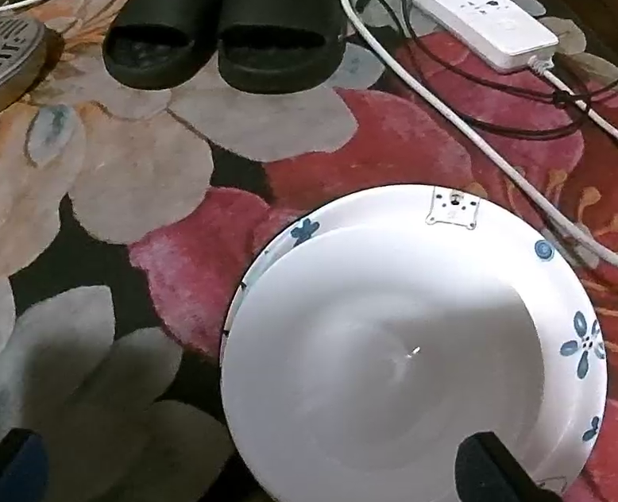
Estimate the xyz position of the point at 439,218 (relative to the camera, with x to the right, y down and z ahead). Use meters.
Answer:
(0.074, -0.019, 0.268)

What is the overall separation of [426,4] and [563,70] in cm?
14.6

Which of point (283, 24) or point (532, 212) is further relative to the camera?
point (283, 24)

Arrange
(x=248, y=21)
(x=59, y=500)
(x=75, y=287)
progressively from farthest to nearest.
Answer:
(x=248, y=21) > (x=75, y=287) > (x=59, y=500)

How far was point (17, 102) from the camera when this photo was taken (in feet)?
1.253

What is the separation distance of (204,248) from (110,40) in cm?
23.5

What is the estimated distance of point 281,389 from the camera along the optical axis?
166 millimetres

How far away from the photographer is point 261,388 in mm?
163

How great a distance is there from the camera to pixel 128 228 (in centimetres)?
31.1

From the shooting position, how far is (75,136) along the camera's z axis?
355 millimetres

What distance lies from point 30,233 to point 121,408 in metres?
0.152

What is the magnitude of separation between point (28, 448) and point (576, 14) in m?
0.638

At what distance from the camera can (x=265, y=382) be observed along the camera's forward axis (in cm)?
16.5

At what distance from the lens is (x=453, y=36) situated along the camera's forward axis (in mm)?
423

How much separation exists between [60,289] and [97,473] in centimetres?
12.3

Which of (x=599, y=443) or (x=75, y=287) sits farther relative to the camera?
(x=75, y=287)

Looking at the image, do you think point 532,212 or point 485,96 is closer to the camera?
point 532,212

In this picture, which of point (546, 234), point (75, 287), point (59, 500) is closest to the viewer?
point (59, 500)

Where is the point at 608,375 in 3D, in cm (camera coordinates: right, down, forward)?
(19.5, 7.2, 26.2)

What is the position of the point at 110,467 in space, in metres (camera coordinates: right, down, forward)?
(-0.108, 0.119, 0.234)

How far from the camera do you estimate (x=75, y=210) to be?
1.046ft

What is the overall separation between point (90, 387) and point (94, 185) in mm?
151

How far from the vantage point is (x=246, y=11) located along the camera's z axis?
1.192 ft
